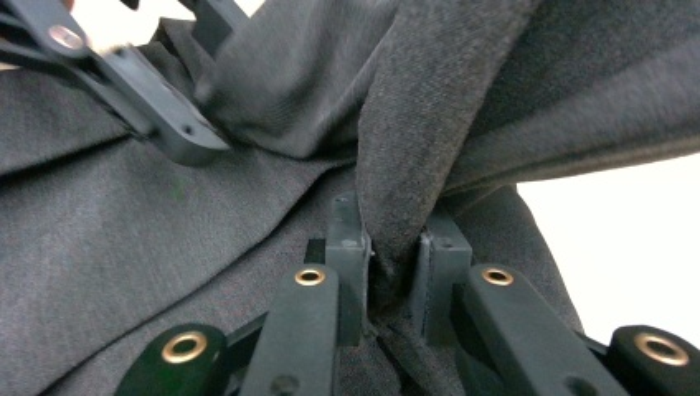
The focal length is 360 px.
Q: depth check: the garment at pixel x=463, y=99 beyond the spot at x=380, y=289? (yes/no)
A: No
Q: Checking: how far is the spot at x=623, y=281 from my camera right now? Measure in centimeters. Round it.
A: 15
Q: Find the distance between the spot at x=169, y=28 and the garment at pixel x=463, y=99. Measure in centimeters. Round it.
A: 21
Q: How far away from the viewer does the spot at x=17, y=172 sit? Measure in centimeters. Round it.
A: 16
